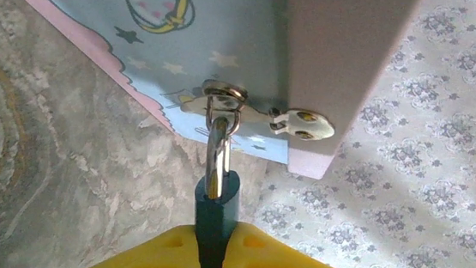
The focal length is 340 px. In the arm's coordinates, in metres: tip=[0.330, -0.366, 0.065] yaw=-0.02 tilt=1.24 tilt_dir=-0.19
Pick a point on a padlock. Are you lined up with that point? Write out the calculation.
Padlock: pixel (215, 215)
Spot straight below the gripper: (71, 202)
Error right in the picture ≈ -0.002 m
Error up in the picture ≈ 0.017 m, after correcting for the viewing angle (in raw pixels, the point is below the landing spot)
Picture right, in the arm's axes = (cos(yaw), sin(yaw)) = (cos(-0.02), sin(-0.02)) = (1.000, -0.020)
Picture up, in the arm's axes = (-sin(yaw), cos(yaw)) = (0.020, 1.000)
Move = error right × picture right + error up × picture up = -0.002 × (1.000, -0.020) + 0.017 × (0.020, 1.000) = (-0.002, 0.017) m
Goal = tip + move = (0.330, -0.366) + (-0.002, 0.017) = (0.328, -0.349) m
Distance to move = √((-0.002)² + 0.017²) = 0.017 m
Lined up (within 0.02 m)? 0.017 < 0.02, so yes
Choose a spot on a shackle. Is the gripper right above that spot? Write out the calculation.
Shackle: pixel (219, 149)
Spot straight below the gripper: (71, 202)
Error right in the picture ≈ 0.006 m
Error up in the picture ≈ 0.029 m
Picture right, in the arm's axes = (cos(yaw), sin(yaw)) = (cos(-0.02), sin(-0.02)) = (1.000, -0.020)
Picture up, in the arm's axes = (-sin(yaw), cos(yaw)) = (0.020, 1.000)
Move = error right × picture right + error up × picture up = 0.006 × (1.000, -0.020) + 0.029 × (0.020, 1.000) = (0.007, 0.029) m
Goal = tip + move = (0.330, -0.366) + (0.007, 0.029) = (0.337, -0.337) m
Distance to move = √(0.007² + 0.029²) = 0.030 m
Lined up (within 0.02 m)? 0.030 ≥ 0.02, so no
